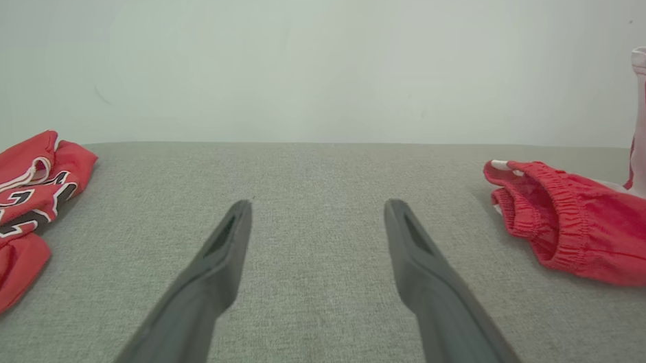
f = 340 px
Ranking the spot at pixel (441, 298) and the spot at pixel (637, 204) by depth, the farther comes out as the spot at pixel (637, 204).
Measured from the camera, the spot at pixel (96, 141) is 55.9 cm away.
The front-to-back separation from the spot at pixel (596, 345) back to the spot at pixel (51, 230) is 5.4 cm.
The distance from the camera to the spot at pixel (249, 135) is 59.2 cm.
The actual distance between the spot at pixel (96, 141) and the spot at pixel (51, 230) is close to 38.3 cm.
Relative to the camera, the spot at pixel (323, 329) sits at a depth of 18.3 cm.
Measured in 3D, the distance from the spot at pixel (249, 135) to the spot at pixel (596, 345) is 53.1 cm.
